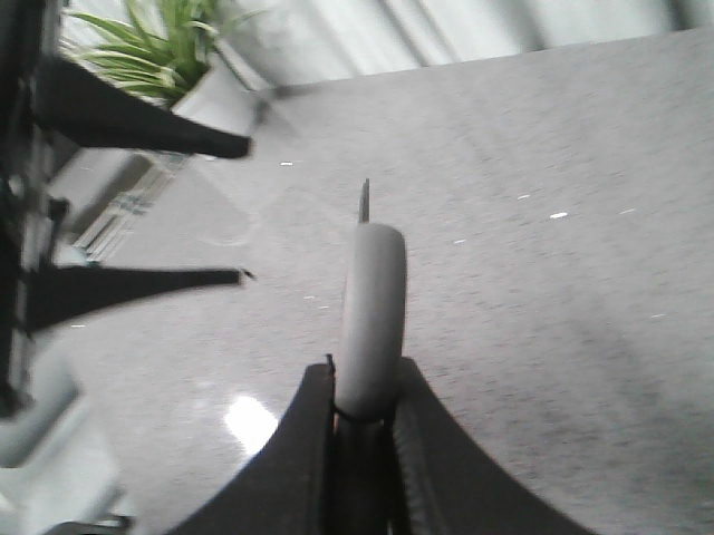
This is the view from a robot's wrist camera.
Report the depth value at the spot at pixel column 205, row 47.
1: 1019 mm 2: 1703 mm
1: 1019 mm
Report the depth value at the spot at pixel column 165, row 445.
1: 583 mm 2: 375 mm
1: 583 mm
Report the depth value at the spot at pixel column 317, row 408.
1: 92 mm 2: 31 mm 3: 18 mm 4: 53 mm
1: 92 mm
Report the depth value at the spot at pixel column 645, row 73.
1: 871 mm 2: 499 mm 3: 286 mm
2: 499 mm
